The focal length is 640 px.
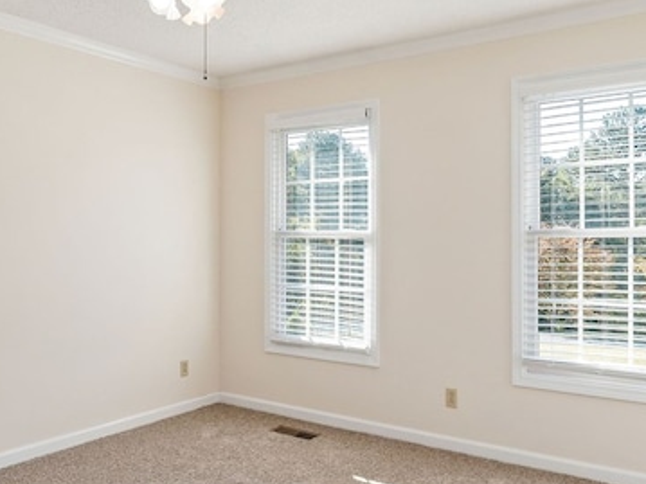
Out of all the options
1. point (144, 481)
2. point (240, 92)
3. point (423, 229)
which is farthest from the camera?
point (240, 92)

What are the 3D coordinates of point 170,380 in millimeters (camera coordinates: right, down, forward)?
(-1116, 1009, 4628)

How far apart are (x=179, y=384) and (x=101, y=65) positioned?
2.29 meters

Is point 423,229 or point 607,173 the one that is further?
point 423,229

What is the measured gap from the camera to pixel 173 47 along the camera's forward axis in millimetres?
4197

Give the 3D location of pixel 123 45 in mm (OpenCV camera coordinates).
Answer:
(-1297, -1269, 4154)

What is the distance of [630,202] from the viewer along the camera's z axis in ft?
11.0

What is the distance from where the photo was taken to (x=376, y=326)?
427 centimetres

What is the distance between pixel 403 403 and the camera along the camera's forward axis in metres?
4.14

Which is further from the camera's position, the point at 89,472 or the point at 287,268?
the point at 287,268

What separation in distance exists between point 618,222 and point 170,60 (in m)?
3.07

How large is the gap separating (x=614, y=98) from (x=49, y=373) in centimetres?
357

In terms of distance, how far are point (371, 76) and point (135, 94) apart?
5.28 feet

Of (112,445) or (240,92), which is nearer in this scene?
(112,445)

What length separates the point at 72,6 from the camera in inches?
135

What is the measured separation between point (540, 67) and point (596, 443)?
6.84 feet

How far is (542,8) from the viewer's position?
3.50 m

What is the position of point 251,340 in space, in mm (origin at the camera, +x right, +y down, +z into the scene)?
(-555, 761, 4900)

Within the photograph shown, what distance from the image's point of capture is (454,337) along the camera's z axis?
13.0 ft

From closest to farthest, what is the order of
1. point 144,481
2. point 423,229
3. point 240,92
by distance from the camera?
point 144,481 → point 423,229 → point 240,92

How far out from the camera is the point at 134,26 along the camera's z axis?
3.75m

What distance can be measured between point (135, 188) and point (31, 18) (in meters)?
1.23

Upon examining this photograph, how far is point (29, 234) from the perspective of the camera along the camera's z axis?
12.3 ft
